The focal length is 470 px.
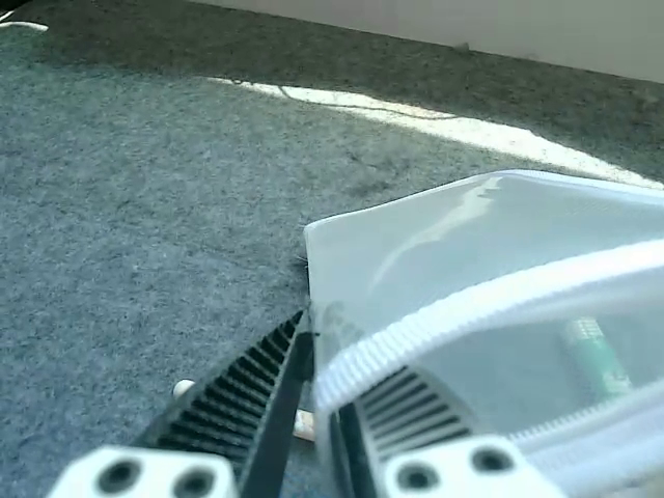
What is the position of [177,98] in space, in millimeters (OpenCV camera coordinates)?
(-134, -131, 411)

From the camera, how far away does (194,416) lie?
0.089m

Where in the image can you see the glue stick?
[595, 359]

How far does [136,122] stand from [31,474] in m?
0.269

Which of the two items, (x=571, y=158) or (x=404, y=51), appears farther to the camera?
(x=404, y=51)

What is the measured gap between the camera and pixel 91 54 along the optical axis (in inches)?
17.75

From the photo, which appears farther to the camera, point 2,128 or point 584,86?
point 584,86

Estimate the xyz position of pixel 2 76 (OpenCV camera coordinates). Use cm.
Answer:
(-30.2, -15.8, 42.9)

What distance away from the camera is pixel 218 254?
30.7cm

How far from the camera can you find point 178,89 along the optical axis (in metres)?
0.418

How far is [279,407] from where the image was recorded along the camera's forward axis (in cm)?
9.9

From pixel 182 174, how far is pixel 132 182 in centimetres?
3.6

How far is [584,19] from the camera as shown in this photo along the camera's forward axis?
0.415m

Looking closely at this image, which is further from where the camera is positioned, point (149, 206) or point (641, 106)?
point (641, 106)

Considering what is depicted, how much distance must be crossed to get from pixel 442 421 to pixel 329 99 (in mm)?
364

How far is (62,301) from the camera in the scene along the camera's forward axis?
0.284 m

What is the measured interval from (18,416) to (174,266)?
0.373 ft

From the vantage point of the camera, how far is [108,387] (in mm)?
252
